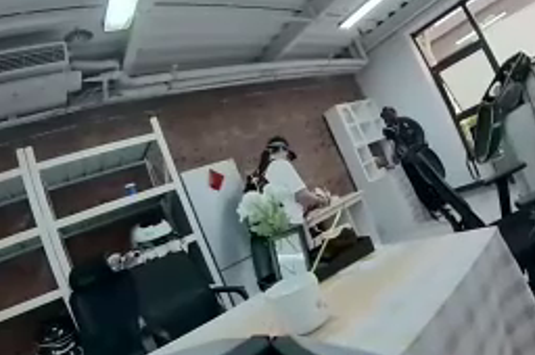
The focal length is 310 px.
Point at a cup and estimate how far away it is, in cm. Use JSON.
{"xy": [301, 310], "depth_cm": 52.9}
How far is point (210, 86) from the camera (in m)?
3.378
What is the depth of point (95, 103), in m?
2.673
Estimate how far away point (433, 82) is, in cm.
425.2
